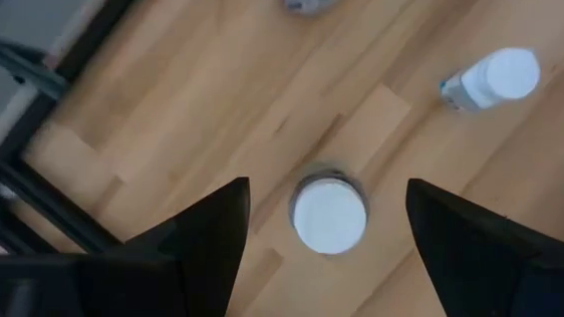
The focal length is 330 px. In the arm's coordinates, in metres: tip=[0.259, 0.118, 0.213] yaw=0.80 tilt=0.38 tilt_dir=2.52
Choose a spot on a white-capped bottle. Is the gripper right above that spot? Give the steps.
White-capped bottle: at (330, 214)
Where the gripper would land: (328, 164)
Error right in the picture ≈ 0.000 m
Error up in the picture ≈ -0.029 m
Picture right, in the arm's axes = (cos(yaw), sin(yaw)) = (cos(0.80), sin(0.80)) = (0.697, 0.717)
Picture up, in the arm's axes = (-sin(yaw), cos(yaw)) = (-0.717, 0.697)
Move = error right · picture right + error up · picture up = 0.000 · (0.697, 0.717) + (-0.029) · (-0.717, 0.697) = (0.021, -0.020) m
Target = tip + move = (0.259, 0.118) + (0.021, -0.020) = (0.280, 0.098) m
Length of the move = √(0.021² + (-0.020)²) = 0.029 m
Lined up (within 0.02 m)? 0.029 ≥ 0.02, so no
